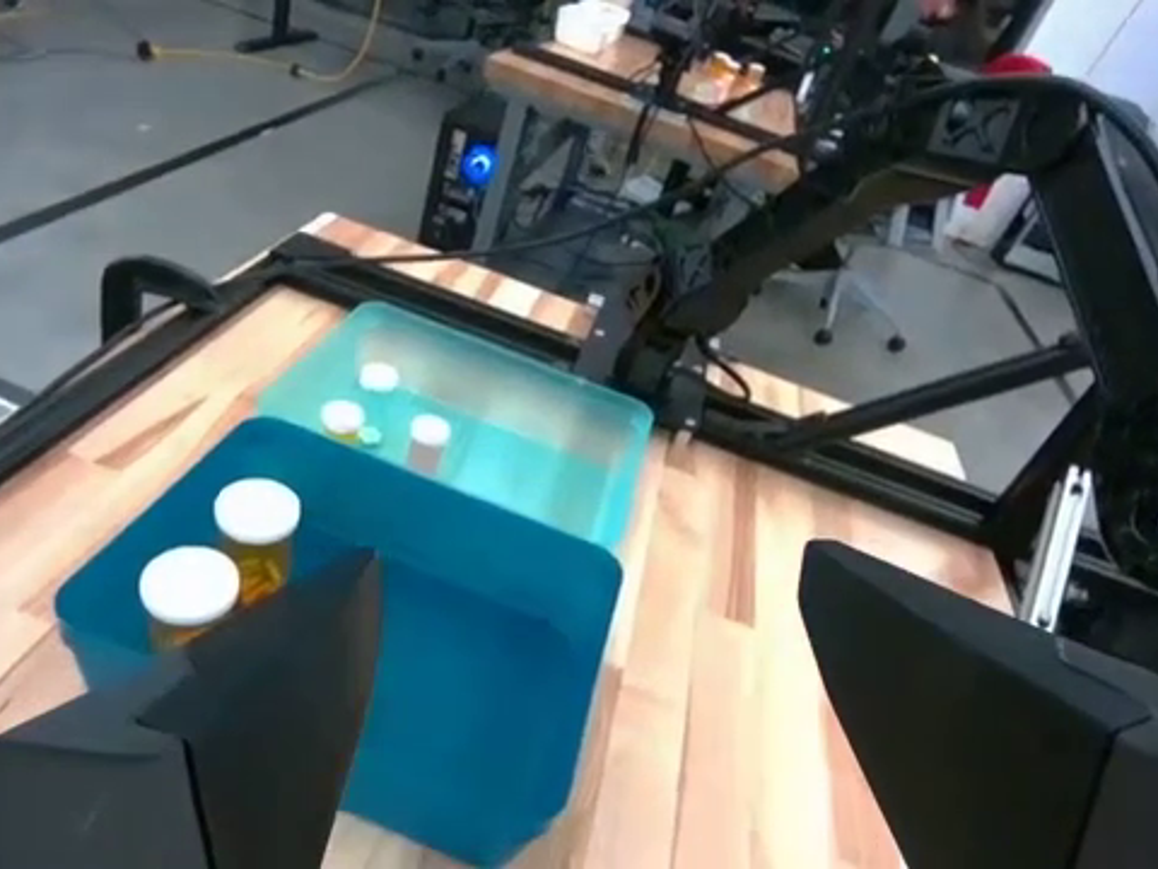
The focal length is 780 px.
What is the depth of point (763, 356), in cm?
314.6
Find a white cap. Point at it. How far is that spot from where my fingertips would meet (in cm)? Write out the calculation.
Where the fingertips would meet: at (589, 579), depth ~ 11.0 cm
White cap: at (189, 580), depth ~ 38.4 cm
Forward = object depth - fingertip depth = 38.4 - 11.0 = 27.4 cm
Right of the fingertips ~ -17.2 cm
Down from the fingertips ~ 4.9 cm
Total distance = sqrt(forward**2 + right**2 + down**2) = sqrt(27.4**2 + (-17.2)**2 + 4.9**2) = 32.7 cm
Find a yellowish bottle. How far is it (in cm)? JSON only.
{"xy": [259, 503], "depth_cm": 43.9}
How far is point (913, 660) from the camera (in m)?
0.080
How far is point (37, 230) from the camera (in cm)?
246.1
